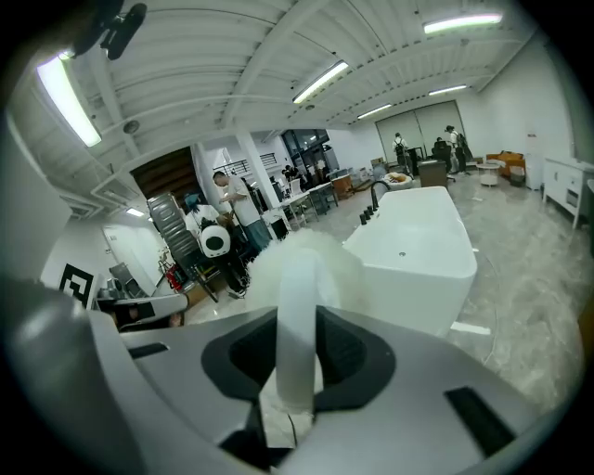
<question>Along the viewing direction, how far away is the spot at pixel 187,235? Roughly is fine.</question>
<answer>The depth is 2.1 metres.</answer>
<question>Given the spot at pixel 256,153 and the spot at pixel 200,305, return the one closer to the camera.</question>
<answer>The spot at pixel 200,305 is closer to the camera.</answer>
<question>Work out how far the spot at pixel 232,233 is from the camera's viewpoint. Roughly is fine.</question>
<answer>Roughly 2.1 metres from the viewpoint.</answer>
